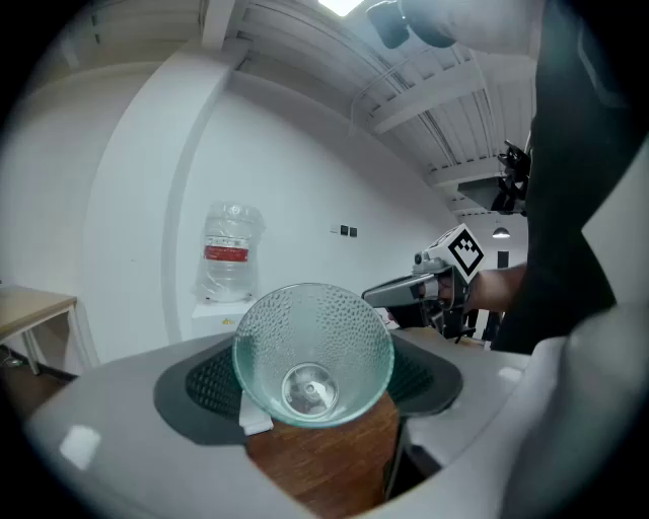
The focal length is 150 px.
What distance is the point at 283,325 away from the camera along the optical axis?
94mm

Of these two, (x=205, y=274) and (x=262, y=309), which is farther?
(x=205, y=274)

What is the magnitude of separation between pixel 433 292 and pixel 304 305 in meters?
0.168

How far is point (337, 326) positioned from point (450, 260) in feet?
0.562

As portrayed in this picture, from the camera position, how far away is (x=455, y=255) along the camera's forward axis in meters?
0.159

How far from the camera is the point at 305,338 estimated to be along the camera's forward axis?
0.308 feet

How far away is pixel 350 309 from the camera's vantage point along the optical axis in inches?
3.70

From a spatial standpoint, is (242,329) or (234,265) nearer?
(242,329)

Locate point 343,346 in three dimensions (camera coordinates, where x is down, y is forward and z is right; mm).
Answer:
(57, 90, 10)

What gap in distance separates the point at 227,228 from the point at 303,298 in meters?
0.681

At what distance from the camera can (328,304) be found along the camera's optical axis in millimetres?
96

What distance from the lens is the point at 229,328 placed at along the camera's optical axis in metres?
0.572

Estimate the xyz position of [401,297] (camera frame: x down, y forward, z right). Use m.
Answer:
(0.050, 0.180, 0.094)

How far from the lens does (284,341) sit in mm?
94

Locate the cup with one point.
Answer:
(312, 356)

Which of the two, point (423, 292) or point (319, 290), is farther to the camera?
point (423, 292)

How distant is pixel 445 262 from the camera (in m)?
0.171
